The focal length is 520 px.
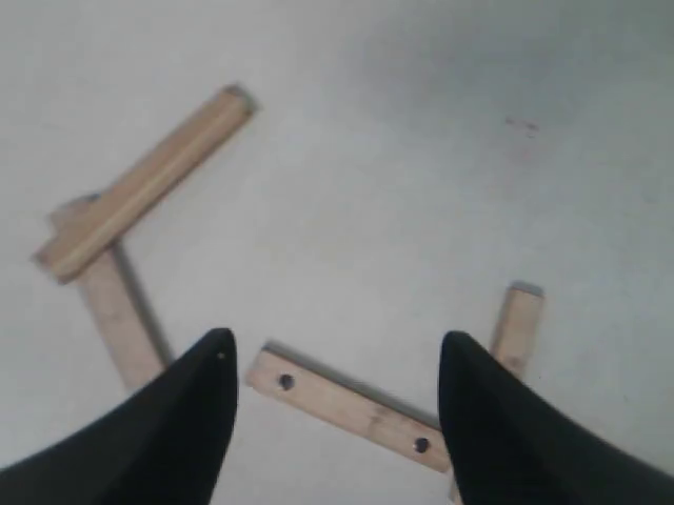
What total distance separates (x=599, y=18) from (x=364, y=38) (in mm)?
129

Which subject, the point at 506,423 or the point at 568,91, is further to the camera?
the point at 568,91

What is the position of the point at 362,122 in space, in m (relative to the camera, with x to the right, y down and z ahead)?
(0.014, -0.053, 0.256)

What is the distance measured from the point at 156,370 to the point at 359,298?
0.322 feet

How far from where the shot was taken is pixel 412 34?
0.263 meters

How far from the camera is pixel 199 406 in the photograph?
0.302ft

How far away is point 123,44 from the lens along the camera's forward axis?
0.795 feet

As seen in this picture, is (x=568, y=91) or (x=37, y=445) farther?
(x=568, y=91)

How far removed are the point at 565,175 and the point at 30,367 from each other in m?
0.270

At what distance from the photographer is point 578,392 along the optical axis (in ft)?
0.876

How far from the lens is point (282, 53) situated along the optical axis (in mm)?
253

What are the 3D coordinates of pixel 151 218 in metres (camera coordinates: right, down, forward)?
(-0.085, -0.005, 0.239)

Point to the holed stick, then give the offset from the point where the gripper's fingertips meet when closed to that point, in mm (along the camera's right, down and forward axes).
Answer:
(352, 404), offset (6, 50, 123)

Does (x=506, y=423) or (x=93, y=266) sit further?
(x=93, y=266)

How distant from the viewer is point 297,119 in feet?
0.825

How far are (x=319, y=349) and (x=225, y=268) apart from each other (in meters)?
0.059

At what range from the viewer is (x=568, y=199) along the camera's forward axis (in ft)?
0.887

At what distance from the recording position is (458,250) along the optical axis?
260 millimetres
